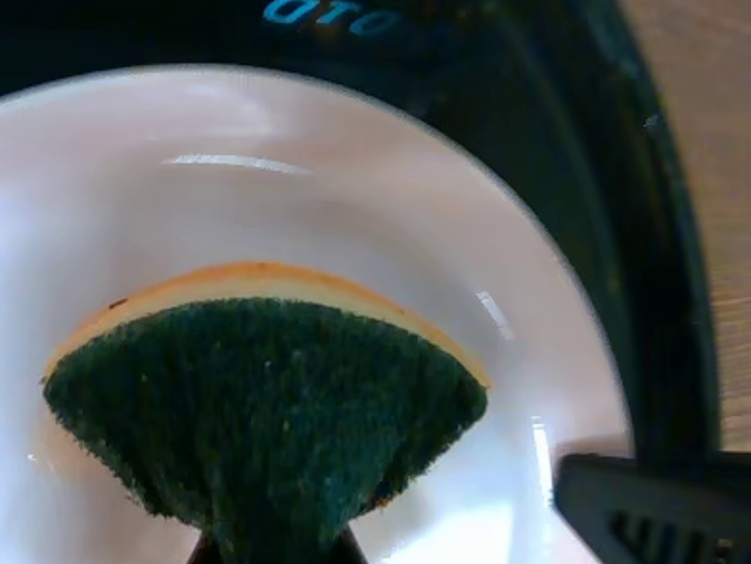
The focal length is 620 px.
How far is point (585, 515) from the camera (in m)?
0.144
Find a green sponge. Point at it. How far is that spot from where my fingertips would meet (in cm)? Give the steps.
Where the fingertips would meet: at (277, 523), depth ≈ 9.5 cm
Green sponge: at (267, 409), depth ≈ 7.7 cm
Ahead = object depth - fingertip depth = 7.7 - 9.5 = -1.8 cm
Right of the fingertips ≈ -0.1 cm
Down from the fingertips ≈ -2.1 cm
Straight-line distance = √(ahead² + right² + down²) = √((-1.8)² + (-0.1)² + (-2.1)²) = 2.8 cm
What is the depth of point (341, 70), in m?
0.150
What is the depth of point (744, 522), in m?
0.112
